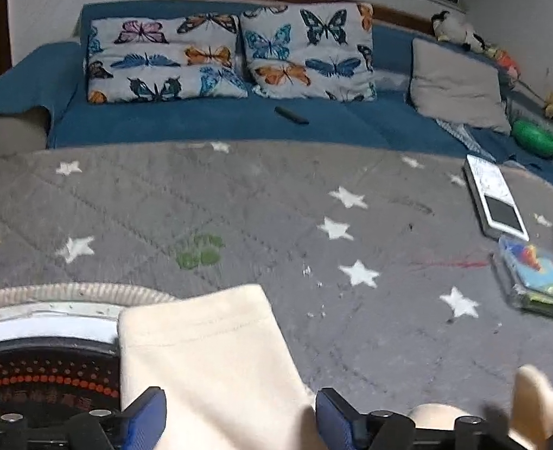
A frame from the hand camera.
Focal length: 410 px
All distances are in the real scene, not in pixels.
Operator: Can you estimate how far the point at (507, 158) is from the point at (134, 122)?
Robot: 1.51 m
Operator: Can you estimate how far the point at (26, 36) is from the point at (35, 6)?
Robot: 0.16 m
Operator: Can you estimate how far the point at (531, 90) is from the point at (277, 68)?
Robot: 1.64 m
Operator: Estimate how far from the lens the point at (134, 122) is.
Robot: 1.20 m
Operator: depth from camera for the point at (35, 6)
Robot: 1.41 m
Operator: From where the camera is, is the point at (26, 36) the more distant one compared to the point at (184, 211)?
Robot: yes
Operator: Depth estimate for the point at (507, 158), please.
Robot: 1.57 m
